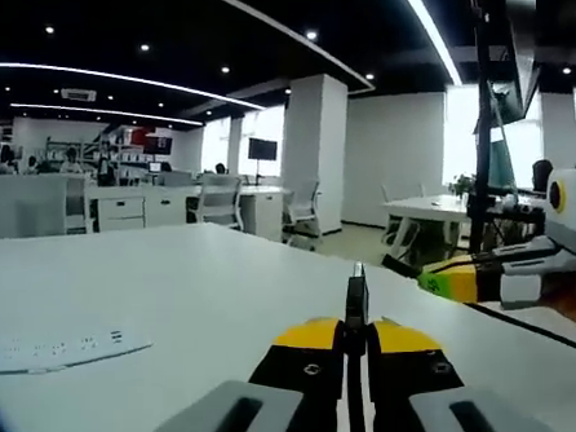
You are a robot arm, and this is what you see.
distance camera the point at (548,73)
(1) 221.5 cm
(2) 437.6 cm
1
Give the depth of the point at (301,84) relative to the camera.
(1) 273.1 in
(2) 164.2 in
2
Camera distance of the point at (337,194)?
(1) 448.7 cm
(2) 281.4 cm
1
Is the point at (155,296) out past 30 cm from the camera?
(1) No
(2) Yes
2
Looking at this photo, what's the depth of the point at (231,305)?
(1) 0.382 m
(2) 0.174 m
1
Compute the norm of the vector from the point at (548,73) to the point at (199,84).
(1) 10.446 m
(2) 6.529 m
2
